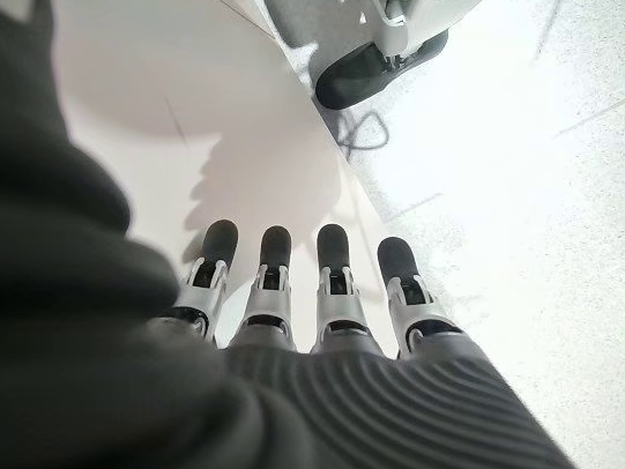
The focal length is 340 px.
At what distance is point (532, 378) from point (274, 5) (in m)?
0.706

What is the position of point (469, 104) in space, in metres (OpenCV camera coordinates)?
(0.217, -0.182, 0.513)

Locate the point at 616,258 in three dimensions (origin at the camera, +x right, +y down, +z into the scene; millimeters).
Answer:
(421, 34, 522)

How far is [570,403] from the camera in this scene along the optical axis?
1.885 feet

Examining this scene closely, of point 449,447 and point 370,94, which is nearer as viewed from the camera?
point 449,447

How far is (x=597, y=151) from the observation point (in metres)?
0.498

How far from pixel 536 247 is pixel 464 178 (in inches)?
5.72

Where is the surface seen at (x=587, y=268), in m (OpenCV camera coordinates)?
(0.391, 0.049, 0.533)

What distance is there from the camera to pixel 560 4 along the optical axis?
1.525ft

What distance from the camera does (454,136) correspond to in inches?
20.72

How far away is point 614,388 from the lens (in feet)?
1.825

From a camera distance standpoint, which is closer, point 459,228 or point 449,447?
point 449,447

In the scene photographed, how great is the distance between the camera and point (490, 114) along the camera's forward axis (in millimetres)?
511

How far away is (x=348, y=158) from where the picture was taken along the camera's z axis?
0.562 meters

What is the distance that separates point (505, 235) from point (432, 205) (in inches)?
4.40

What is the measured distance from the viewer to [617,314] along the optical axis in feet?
1.759

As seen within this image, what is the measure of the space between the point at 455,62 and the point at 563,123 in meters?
0.162

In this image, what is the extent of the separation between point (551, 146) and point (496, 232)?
13.4 centimetres

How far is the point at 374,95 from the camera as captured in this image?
0.531m

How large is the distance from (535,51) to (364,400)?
57.1 cm
